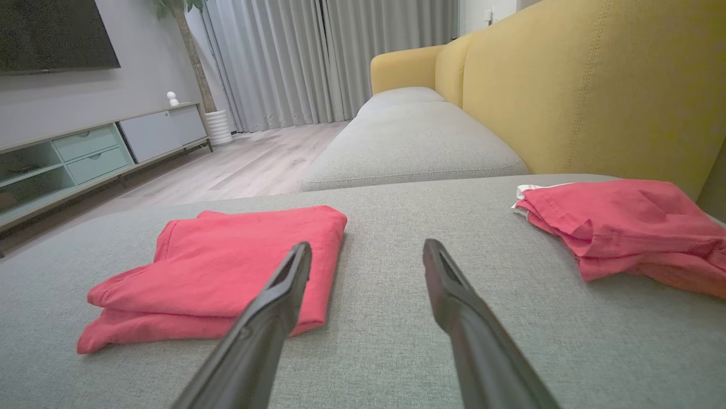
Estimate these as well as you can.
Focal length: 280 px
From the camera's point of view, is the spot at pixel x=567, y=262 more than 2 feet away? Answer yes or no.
No
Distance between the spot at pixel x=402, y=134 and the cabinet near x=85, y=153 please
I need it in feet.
7.0 feet
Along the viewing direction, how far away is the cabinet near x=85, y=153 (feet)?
5.6 feet
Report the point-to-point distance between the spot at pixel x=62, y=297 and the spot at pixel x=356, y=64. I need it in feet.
11.8 feet
